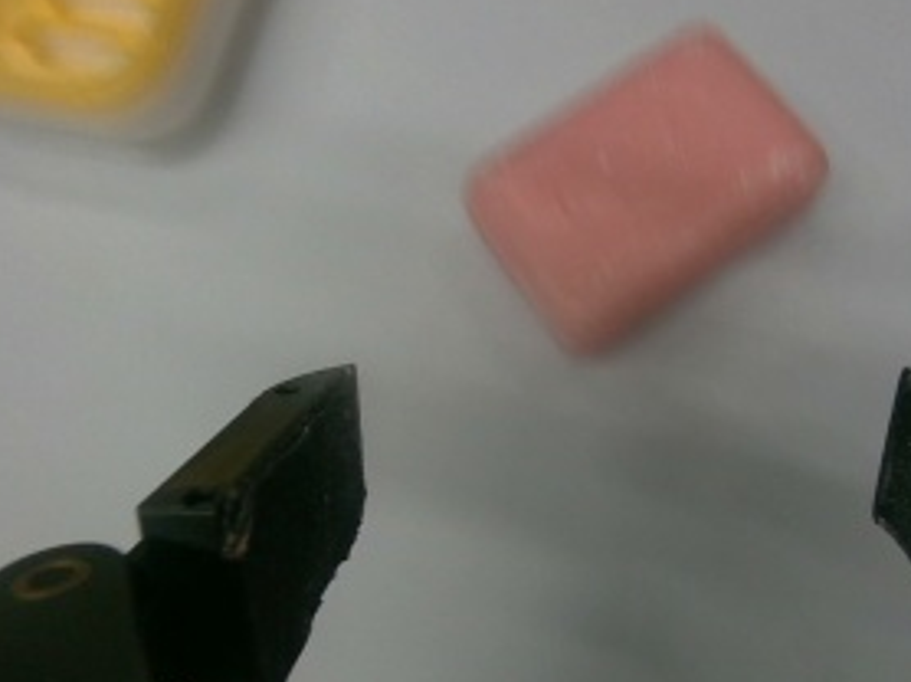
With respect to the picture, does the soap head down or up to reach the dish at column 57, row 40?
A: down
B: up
B
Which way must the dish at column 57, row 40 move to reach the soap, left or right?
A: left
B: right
B
